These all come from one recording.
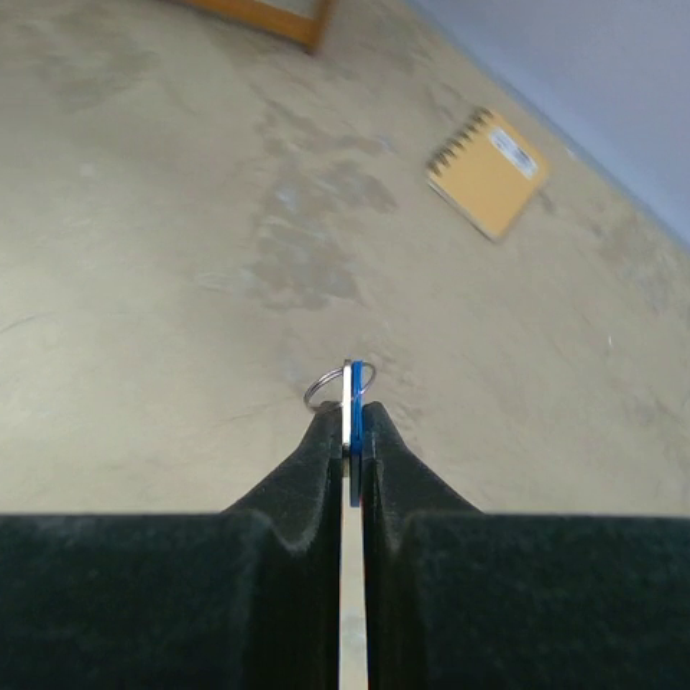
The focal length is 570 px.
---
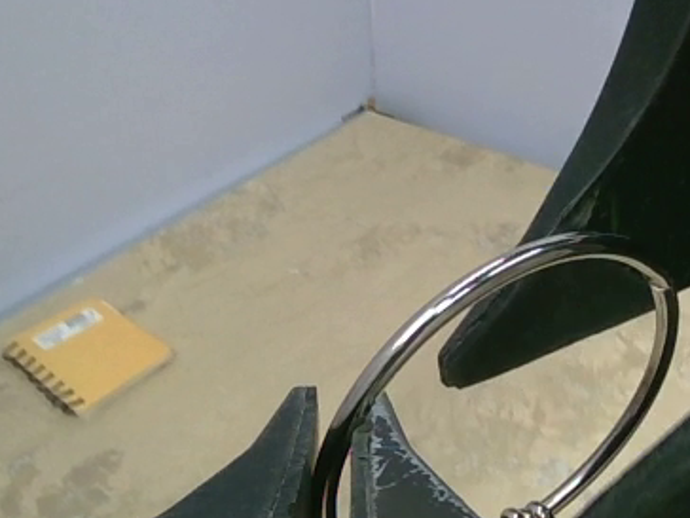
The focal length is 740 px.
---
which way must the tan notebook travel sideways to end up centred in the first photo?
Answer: Left.
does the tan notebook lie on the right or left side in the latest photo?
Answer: Left.
